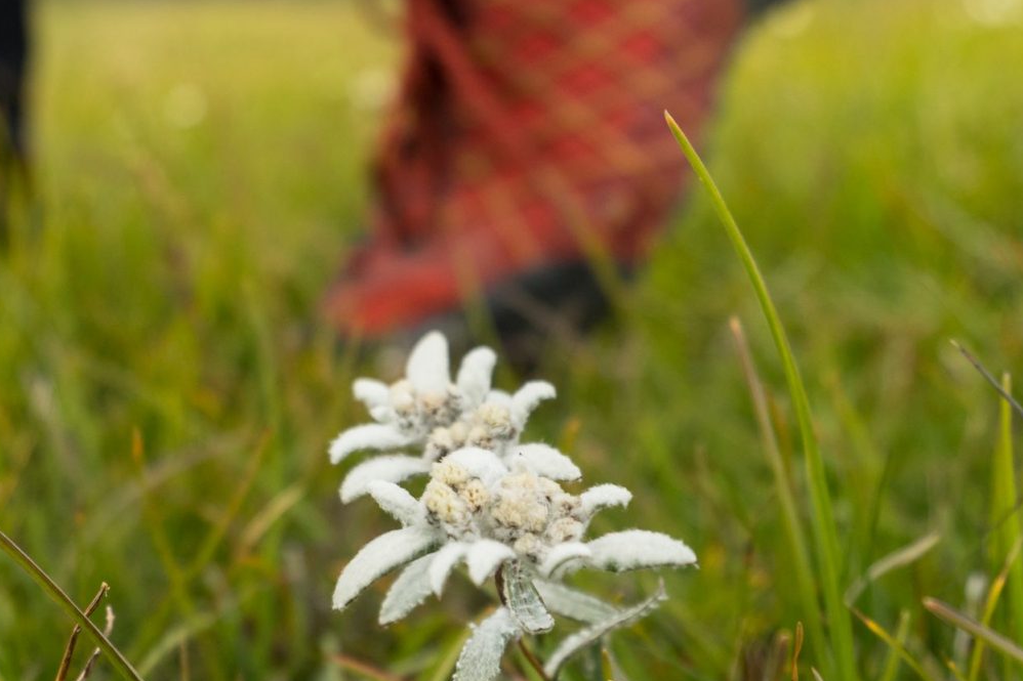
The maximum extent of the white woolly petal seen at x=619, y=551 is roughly 0.8 inches.
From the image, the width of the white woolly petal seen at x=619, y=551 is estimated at 0.2 inches.
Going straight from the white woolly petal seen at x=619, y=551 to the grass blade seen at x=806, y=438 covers 1.5 inches.
